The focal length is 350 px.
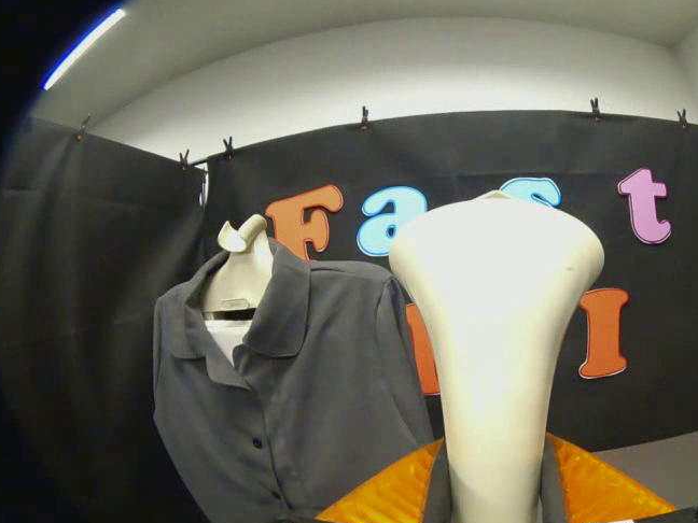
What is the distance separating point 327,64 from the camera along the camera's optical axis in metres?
1.445

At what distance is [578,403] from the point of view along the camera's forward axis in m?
0.810

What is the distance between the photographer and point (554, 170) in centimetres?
94.1

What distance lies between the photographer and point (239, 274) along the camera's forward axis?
1.517 ft

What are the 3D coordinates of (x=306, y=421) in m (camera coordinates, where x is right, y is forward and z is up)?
(-0.071, 0.387, -0.216)

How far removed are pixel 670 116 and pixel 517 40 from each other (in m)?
0.891

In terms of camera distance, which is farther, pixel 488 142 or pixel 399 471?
pixel 488 142

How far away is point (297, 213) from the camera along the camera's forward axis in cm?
113.9

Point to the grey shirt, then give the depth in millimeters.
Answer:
[284,399], 398 millimeters

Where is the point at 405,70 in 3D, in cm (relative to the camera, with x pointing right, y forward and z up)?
(14.7, 133.6, 98.6)

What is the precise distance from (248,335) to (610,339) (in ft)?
3.343

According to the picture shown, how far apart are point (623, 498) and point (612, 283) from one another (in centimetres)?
107.3

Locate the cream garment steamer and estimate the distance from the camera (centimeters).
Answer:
(496, 366), 10.3 centimeters

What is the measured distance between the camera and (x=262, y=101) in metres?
1.487

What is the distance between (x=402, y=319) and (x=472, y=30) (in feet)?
5.812

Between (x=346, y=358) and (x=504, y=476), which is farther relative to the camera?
(x=346, y=358)

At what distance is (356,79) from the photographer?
4.539ft

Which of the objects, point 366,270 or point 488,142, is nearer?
point 366,270

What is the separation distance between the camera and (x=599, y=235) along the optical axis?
2.856ft
